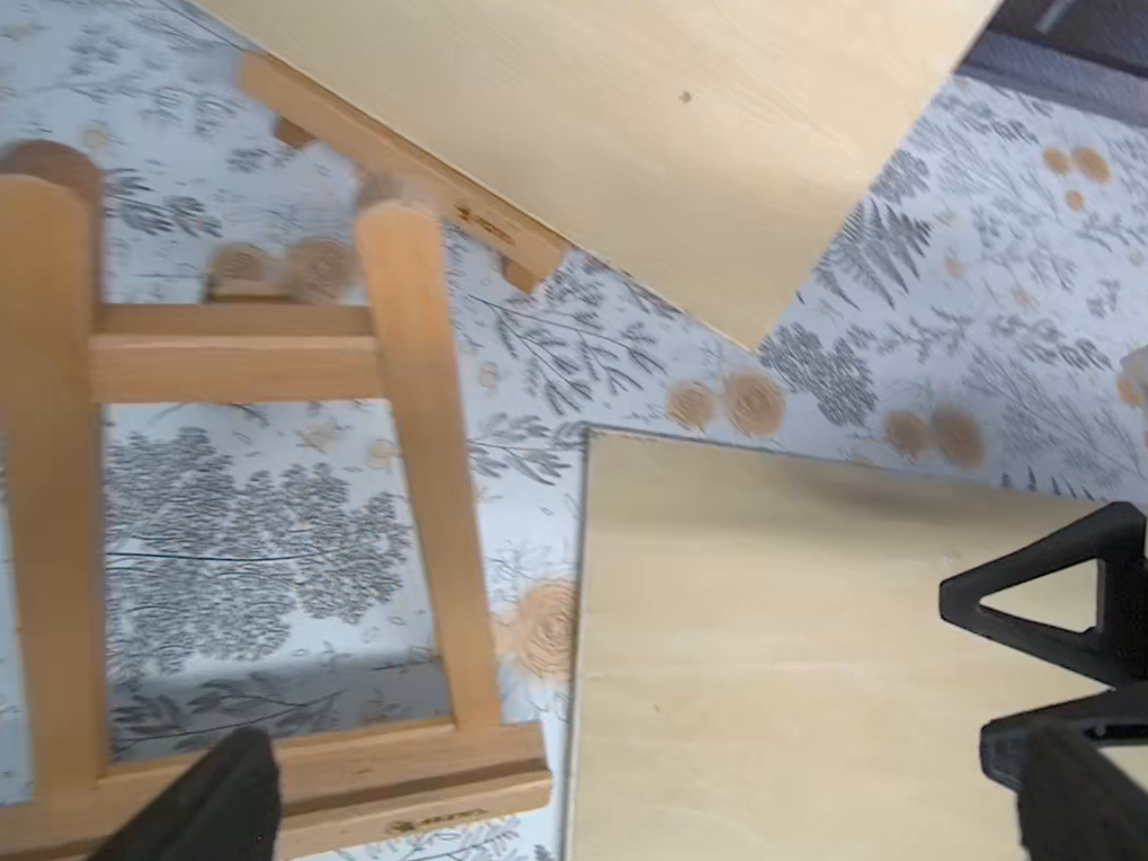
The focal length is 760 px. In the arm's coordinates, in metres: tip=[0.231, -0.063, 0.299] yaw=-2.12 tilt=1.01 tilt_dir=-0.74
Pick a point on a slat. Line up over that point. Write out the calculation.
Slat: pixel (219, 351)
Spot straight below the gripper: (459, 774)
Gap right in the image ≈ -0.079 m
Gap up in the image ≈ 0.079 m
Image right, in the arm's axes = (cos(yaw), sin(yaw)) = (cos(-2.12), sin(-2.12)) = (-0.522, -0.853)
Image up, in the arm's axes = (-sin(yaw), cos(yaw)) = (0.853, -0.522)
Move = gap right × image right + gap up × image up = -0.079 × (-0.522, -0.853) + 0.079 × (0.853, -0.522) = (0.109, 0.026) m
New position = tip + move = (0.231, -0.063) + (0.109, 0.026) = (0.340, -0.037) m
Length of the move = √(0.109² + 0.026²) = 0.112 m
Lined up before the move (within 0.02 m)? 0.112 ≥ 0.02, so no
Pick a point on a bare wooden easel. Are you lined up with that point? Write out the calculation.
Bare wooden easel: pixel (376, 783)
Spot straight below the gripper: (459, 774)
Gap right in the image ≈ -0.030 m
Gap up in the image ≈ -0.002 m
Image right, in the arm's axes = (cos(yaw), sin(yaw)) = (cos(-2.12), sin(-2.12)) = (-0.522, -0.853)
Image up, in the arm's axes = (-sin(yaw), cos(yaw)) = (0.853, -0.522)
Move = gap right × image right + gap up × image up = -0.030 × (-0.522, -0.853) + (-0.002) × (0.853, -0.522) = (0.014, 0.027) m
New position = tip + move = (0.231, -0.063) + (0.014, 0.027) = (0.245, -0.036) m
Length of the move = √(0.014² + 0.027²) = 0.030 m
Lined up (within 0.02 m)? 0.030 ≥ 0.02, so no
